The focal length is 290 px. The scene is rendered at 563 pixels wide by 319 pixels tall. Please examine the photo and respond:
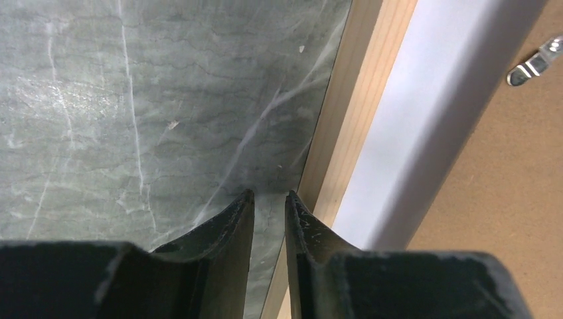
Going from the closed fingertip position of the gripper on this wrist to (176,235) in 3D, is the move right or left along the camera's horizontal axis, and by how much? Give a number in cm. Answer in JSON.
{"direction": "left", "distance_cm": 4.9}

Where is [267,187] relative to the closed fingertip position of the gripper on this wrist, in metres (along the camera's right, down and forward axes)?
(-0.001, -0.003, 0.003)

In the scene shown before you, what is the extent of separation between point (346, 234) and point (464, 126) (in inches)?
3.79

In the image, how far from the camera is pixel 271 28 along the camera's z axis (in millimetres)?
112

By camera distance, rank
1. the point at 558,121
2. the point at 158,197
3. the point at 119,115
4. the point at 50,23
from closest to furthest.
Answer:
the point at 50,23 < the point at 119,115 < the point at 158,197 < the point at 558,121

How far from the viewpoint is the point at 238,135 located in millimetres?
132

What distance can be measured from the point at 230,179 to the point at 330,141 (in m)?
0.053

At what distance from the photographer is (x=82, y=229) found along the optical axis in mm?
132

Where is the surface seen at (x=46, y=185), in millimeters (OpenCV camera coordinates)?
(-97, 10, 117)

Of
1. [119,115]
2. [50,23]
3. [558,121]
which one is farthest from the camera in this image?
[558,121]

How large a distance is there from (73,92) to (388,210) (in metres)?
0.180

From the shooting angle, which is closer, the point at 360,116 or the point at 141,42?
the point at 141,42

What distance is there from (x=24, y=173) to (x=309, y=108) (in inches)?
4.76

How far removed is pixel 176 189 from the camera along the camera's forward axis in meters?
0.136

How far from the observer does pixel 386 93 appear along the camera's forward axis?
0.467 ft

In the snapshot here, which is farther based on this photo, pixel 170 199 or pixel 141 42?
pixel 170 199

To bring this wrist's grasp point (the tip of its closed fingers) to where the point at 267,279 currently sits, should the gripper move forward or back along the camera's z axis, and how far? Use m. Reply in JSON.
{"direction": "forward", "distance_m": 0.047}

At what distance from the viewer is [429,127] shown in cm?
16.2

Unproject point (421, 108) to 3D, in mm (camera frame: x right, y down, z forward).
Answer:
(76, -28, 154)

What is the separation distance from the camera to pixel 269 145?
14.0 cm

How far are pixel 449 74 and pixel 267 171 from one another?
10.7cm

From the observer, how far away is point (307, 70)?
125 mm

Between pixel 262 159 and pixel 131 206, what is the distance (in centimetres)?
6.6

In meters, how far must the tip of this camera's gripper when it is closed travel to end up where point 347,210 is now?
0.058

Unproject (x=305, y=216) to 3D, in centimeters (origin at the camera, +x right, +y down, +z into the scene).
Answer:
(0.9, 2.0, 10.3)

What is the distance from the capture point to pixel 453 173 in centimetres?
17.1
